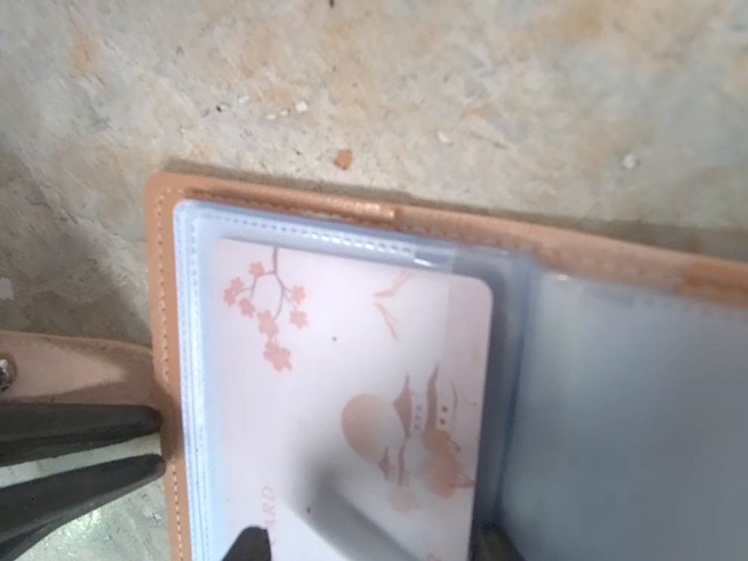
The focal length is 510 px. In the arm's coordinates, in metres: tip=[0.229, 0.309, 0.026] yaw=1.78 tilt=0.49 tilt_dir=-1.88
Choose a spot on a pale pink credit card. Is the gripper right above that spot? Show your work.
Pale pink credit card: pixel (349, 346)
Spot straight below the gripper: (383, 523)
Gap right in the image ≈ -0.007 m
Gap up in the image ≈ 0.033 m
Image right, in the arm's axes = (cos(yaw), sin(yaw)) = (cos(1.78), sin(1.78)) = (-0.208, 0.978)
Image up, in the arm's axes = (-sin(yaw), cos(yaw)) = (-0.978, -0.208)
Move = gap right * image right + gap up * image up = -0.007 * (-0.208, 0.978) + 0.033 * (-0.978, -0.208) = (-0.031, -0.014) m
Target = tip + move = (0.229, 0.309) + (-0.031, -0.014) = (0.198, 0.295) m
Distance to move = sqrt((-0.031)^2 + (-0.014)^2) = 0.034 m
Lined up (within 0.02 m)? 0.034 >= 0.02, so no
